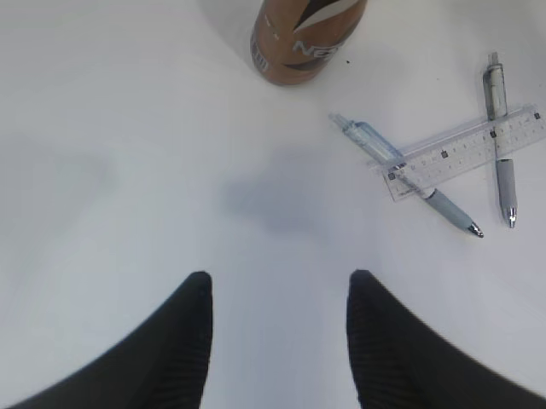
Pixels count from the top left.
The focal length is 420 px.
Depth to pixel (x=356, y=326), please. It's about 10.9 cm away.
Pixel (x=238, y=323) and pixel (x=371, y=124): which is further from the camera? Pixel (x=371, y=124), by depth.
Pick the nearer of pixel (x=263, y=290) and pixel (x=417, y=350). Pretty sure it's pixel (x=417, y=350).
What's the z-distance of pixel (x=525, y=307) from the camera? Its depth is about 34.0 cm.
Tell me the distance from the camera to pixel (x=365, y=388). Close to 10.3 cm.
Roughly how far is pixel (x=238, y=323) from pixel (x=365, y=388) in the actual scene? Just about 19.0 cm.
Checking: how far is pixel (x=417, y=350) from pixel (x=263, y=290)? ~21.8 cm
